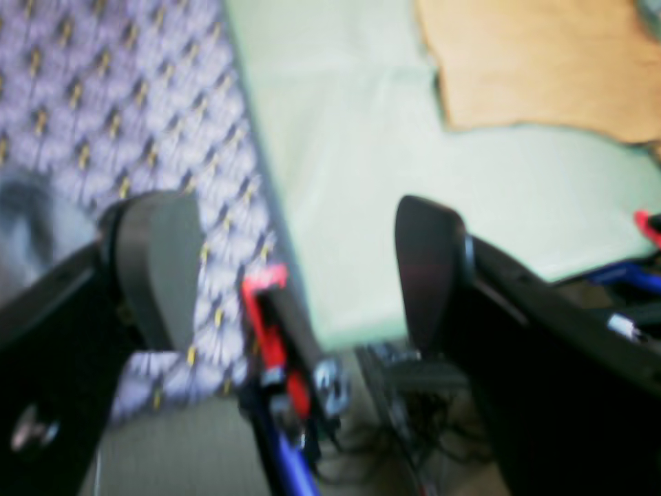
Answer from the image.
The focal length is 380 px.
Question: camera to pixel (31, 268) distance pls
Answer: About 164 millimetres

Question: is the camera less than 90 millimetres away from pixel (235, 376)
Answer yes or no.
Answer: No

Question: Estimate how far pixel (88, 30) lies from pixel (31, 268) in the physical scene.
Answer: About 163 millimetres

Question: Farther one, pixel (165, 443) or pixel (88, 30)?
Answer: Pixel (165, 443)

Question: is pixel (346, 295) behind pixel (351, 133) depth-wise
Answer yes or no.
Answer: No

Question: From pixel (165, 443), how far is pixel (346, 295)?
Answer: About 783 millimetres

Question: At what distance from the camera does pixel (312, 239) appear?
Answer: About 265 millimetres

